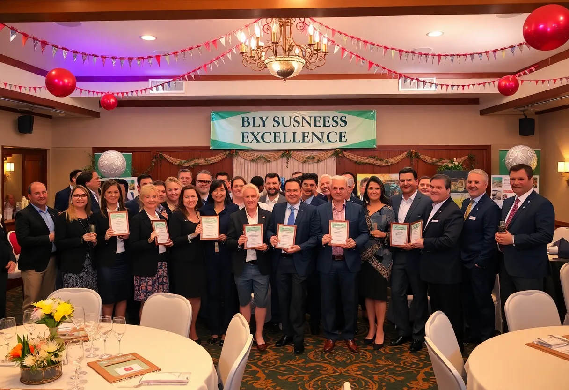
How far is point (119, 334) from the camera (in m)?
2.543
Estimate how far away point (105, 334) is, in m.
2.580
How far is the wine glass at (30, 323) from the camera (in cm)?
255.1
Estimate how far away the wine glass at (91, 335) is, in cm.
254.1
